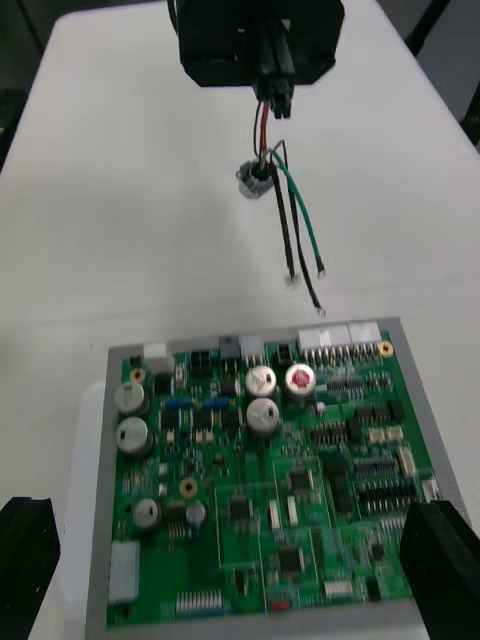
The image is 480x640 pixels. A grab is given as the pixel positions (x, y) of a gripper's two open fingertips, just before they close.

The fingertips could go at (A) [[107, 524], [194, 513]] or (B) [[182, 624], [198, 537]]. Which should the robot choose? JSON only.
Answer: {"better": "A", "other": "misses"}

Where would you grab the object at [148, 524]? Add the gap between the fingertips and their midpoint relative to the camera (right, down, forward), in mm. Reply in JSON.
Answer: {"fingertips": [[139, 553], [160, 479]], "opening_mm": 36, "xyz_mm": [-43, 100, 202]}

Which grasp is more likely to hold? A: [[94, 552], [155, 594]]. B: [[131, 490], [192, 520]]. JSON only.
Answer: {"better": "A", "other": "misses"}

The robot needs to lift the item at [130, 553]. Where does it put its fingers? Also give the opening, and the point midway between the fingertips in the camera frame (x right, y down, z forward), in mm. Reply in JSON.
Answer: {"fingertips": [[86, 574], [161, 567]], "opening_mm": 37, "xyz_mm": [-54, 123, 191]}

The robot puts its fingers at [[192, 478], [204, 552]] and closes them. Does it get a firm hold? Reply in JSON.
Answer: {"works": true}

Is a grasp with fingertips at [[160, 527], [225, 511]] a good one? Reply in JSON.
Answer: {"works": false, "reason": "blocked"}

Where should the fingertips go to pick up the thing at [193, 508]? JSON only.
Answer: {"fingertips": [[187, 468], [198, 567]]}

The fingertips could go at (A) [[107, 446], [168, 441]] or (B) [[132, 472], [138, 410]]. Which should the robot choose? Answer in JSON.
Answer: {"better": "A", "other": "blocked"}

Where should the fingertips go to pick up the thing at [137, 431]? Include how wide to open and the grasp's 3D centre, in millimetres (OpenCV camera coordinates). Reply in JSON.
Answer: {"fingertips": [[104, 443], [171, 438]], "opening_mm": 38, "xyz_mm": [-54, 67, 221]}

